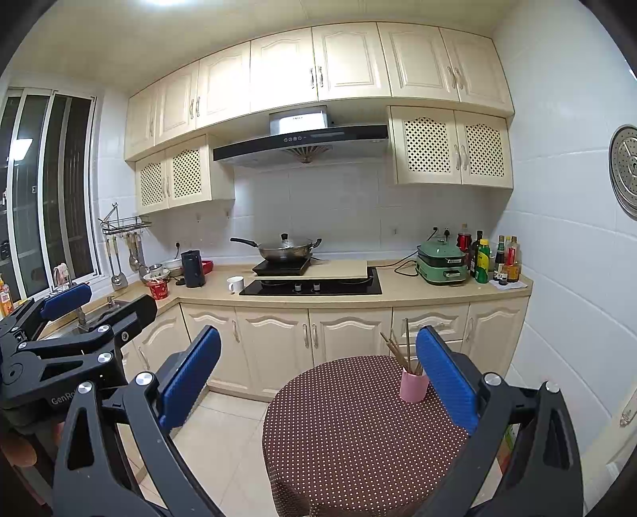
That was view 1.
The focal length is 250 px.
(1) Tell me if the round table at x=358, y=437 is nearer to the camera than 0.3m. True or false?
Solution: false
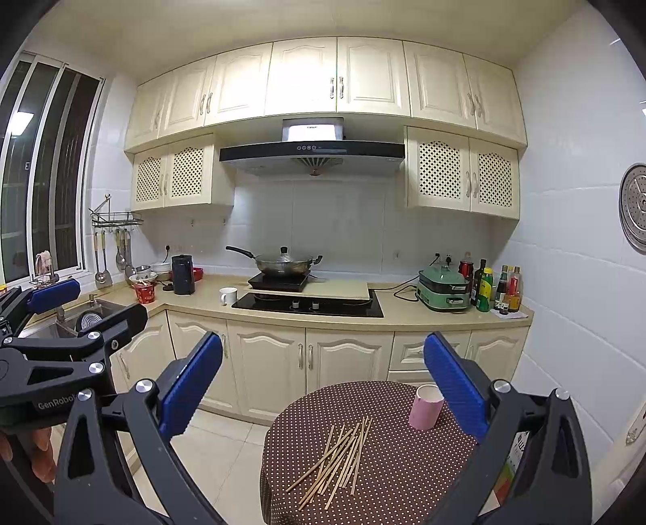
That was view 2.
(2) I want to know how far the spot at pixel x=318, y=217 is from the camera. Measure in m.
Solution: 1.580m
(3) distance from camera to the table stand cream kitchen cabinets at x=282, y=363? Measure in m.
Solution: 1.142m
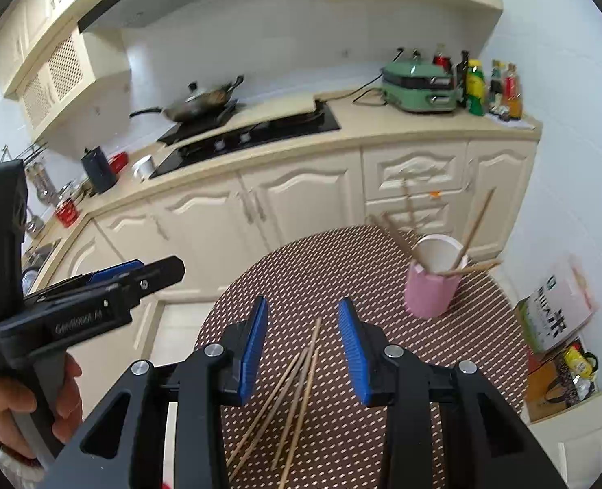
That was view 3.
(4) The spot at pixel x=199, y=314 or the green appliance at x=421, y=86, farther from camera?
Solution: the spot at pixel x=199, y=314
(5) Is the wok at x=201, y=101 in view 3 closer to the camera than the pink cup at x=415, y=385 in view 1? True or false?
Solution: false
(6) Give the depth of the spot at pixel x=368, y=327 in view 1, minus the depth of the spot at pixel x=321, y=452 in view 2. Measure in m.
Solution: 0.669m
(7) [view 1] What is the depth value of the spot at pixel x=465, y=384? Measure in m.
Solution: 0.072m
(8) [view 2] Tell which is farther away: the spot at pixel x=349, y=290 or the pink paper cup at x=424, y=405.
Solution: the spot at pixel x=349, y=290
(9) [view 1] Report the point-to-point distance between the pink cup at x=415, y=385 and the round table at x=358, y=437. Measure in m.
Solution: 0.202m
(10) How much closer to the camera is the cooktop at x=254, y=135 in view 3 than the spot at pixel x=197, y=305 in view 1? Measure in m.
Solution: 0.460m
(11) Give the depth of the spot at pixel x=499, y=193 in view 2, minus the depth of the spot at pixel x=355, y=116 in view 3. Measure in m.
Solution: 0.296m
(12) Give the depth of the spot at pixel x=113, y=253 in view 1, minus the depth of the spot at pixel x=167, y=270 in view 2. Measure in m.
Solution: -0.312m
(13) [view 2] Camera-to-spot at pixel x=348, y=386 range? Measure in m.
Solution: 0.749m
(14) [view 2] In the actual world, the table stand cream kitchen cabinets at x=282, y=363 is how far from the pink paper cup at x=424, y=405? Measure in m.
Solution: 0.788m
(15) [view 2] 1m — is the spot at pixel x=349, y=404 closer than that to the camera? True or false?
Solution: true
